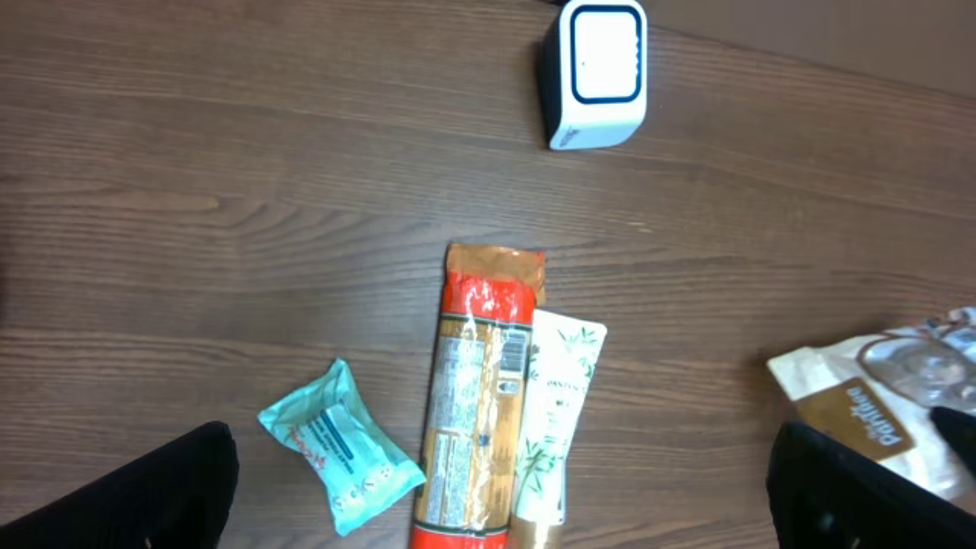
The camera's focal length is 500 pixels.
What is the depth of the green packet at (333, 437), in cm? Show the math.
Physical size ≈ 12.5 cm
Opposite edges: (301, 389), (384, 510)
Apparent size = √((384 − 301)² + (510 − 389)²) = 147 px
Depth = focal length × physical size / apparent size = 500 × 12.5 / 147 = 42.5 cm
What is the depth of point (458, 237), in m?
0.49
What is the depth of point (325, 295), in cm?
45.1
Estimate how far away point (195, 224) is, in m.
0.43
